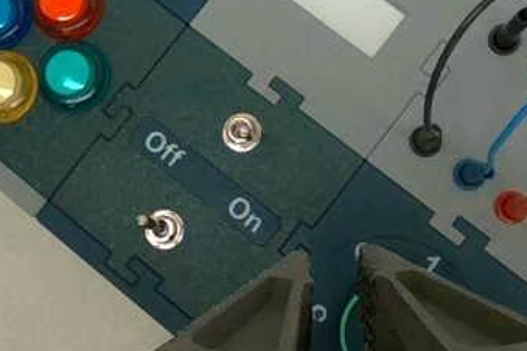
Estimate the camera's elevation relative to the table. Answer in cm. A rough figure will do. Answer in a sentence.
It's 38 centimeters up.
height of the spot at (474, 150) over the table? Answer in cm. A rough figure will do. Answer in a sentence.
It's 9 centimeters up.
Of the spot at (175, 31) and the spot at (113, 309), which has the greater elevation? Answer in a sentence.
The spot at (175, 31) is higher.
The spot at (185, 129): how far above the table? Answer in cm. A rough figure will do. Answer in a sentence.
It's 9 centimeters up.
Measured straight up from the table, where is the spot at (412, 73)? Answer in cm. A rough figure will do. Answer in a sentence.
Its height is 9 centimeters.
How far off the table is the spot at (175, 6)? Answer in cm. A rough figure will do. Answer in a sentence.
It's 9 centimeters up.
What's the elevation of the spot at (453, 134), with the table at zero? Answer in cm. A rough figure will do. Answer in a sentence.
Its height is 9 centimeters.
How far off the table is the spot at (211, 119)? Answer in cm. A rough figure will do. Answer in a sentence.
Its height is 9 centimeters.
